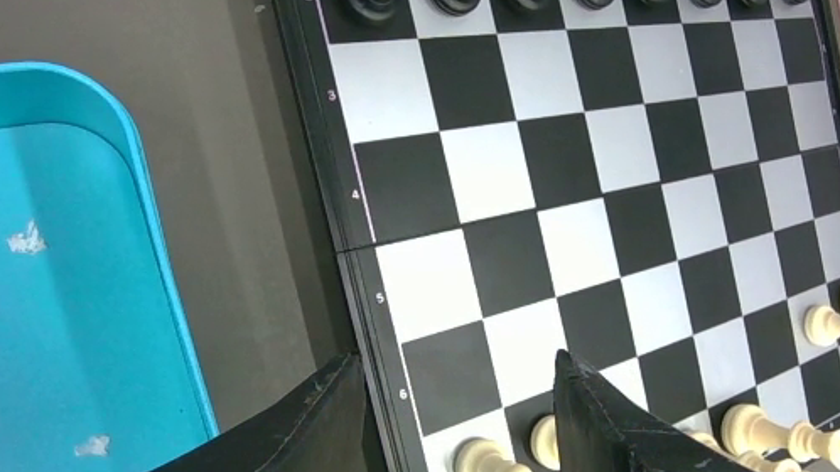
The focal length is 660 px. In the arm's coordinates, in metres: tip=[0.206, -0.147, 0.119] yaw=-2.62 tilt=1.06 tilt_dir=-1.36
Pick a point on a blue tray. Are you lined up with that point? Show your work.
Blue tray: at (22, 268)
Where the gripper would land, going straight down: (338, 367)
Offset right in the image ≈ -0.096 m
Offset up in the image ≈ 0.030 m
Image right, in the arm's axes = (cos(yaw), sin(yaw)) = (cos(-2.62), sin(-2.62)) = (-0.867, -0.498)
Image up, in the arm's axes = (-sin(yaw), cos(yaw)) = (0.498, -0.867)
Move = offset right * image right + offset up * image up = -0.096 * (-0.867, -0.498) + 0.030 * (0.498, -0.867) = (0.098, 0.022) m
New position = tip + move = (0.206, -0.147) + (0.098, 0.022) = (0.304, -0.125) m
Distance to move = sqrt(0.098^2 + 0.022^2) = 0.100 m
Lined up (within 0.02 m)? 0.100 >= 0.02, so no
